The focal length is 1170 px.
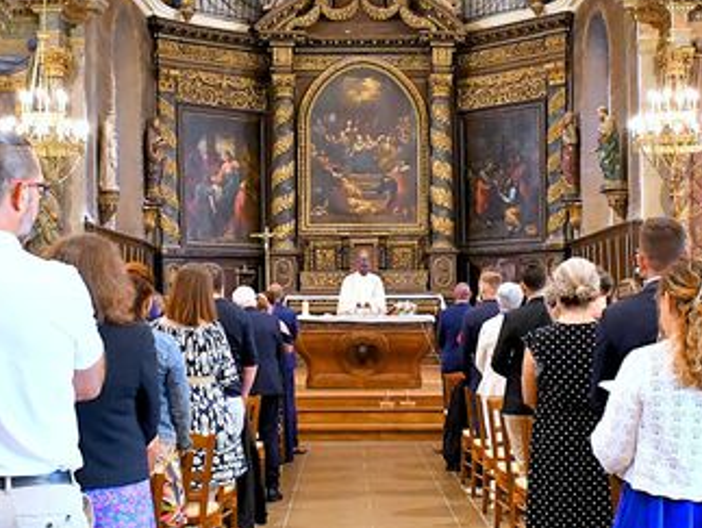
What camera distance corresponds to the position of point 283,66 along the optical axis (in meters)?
20.9

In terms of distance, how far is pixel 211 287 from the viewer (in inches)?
231

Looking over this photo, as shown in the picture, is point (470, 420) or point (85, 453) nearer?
point (85, 453)

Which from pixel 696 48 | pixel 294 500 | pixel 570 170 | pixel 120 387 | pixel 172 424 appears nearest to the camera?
pixel 120 387

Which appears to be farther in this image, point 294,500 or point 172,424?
point 294,500

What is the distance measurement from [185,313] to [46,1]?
10.0 meters

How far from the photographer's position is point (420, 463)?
11436 mm

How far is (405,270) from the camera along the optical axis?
20635 millimetres

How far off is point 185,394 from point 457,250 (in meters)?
16.4

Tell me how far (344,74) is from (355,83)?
0.82 feet

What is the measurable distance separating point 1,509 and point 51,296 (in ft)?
1.60

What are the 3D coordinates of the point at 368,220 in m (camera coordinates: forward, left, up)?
(20.96, -0.32, 0.78)

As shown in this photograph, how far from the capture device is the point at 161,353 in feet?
14.6

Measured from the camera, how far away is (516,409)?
6.57 metres

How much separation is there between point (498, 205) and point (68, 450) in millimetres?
18161

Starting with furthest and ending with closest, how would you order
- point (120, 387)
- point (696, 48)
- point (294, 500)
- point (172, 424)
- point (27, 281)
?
1. point (696, 48)
2. point (294, 500)
3. point (172, 424)
4. point (120, 387)
5. point (27, 281)

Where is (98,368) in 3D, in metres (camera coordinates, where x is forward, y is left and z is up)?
(2.88, 0.62, -0.26)

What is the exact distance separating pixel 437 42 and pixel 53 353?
18720mm

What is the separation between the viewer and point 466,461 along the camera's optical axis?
1002cm

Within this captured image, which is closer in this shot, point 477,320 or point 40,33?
point 477,320

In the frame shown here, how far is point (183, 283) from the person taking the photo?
583 centimetres

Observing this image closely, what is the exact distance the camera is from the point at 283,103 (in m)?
20.8

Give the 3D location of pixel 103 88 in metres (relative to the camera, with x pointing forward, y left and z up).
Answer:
(16.10, 3.37, 2.39)
